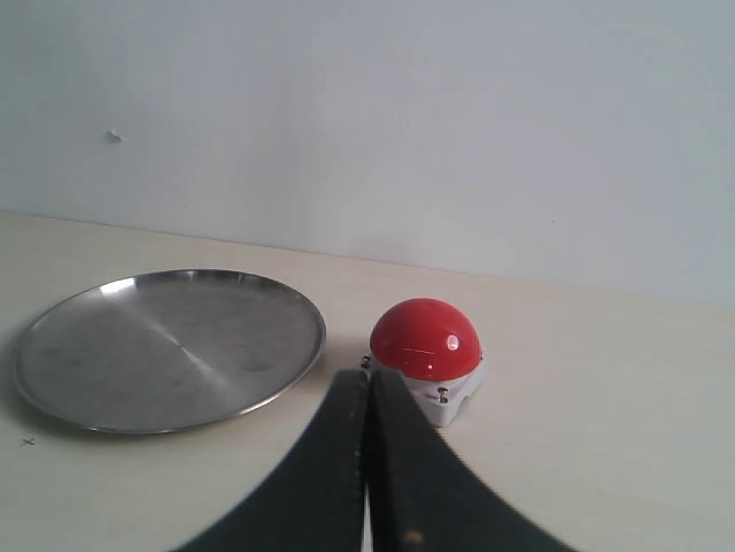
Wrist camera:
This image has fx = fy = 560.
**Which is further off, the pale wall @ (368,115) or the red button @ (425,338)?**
the pale wall

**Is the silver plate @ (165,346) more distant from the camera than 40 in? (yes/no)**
no

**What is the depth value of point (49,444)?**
15.7 in

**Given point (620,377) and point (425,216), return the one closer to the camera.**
point (620,377)

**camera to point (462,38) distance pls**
23.3 in

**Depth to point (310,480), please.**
3.0 in

